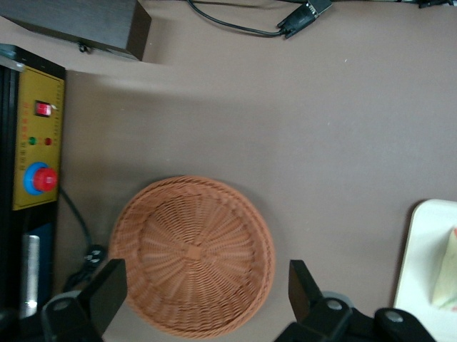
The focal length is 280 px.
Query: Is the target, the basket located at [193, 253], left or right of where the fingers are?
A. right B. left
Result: B
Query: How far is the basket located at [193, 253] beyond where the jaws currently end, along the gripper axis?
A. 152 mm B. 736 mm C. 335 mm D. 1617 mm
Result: C
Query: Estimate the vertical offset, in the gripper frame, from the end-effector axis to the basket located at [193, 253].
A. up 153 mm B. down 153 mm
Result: B
